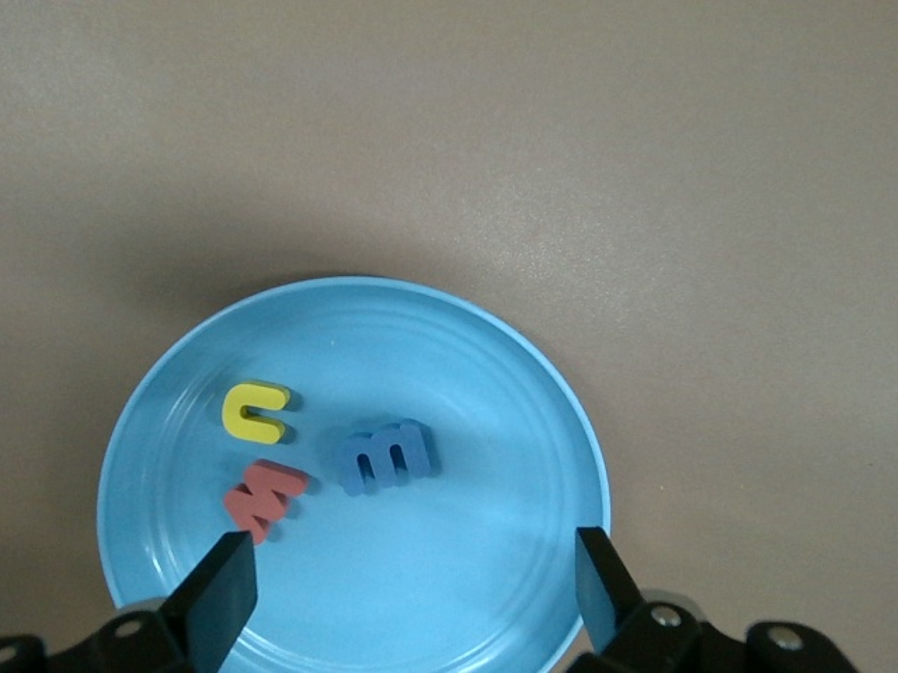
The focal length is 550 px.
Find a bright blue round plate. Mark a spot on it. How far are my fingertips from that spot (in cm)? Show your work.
Where the fingertips would meet: pixel (416, 536), depth ≈ 16.4 cm
Bright blue round plate: pixel (441, 571), depth ≈ 23.2 cm
Ahead = object depth - fingertip depth = 23.2 - 16.4 = 6.8 cm
Right of the fingertips ≈ 0.6 cm
Down from the fingertips ≈ 4.0 cm
Total distance = √(ahead² + right² + down²) = √(6.8² + 0.6² + 4.0²) = 7.9 cm
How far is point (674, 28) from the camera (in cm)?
20.9
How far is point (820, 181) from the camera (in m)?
0.220
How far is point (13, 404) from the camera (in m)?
0.218
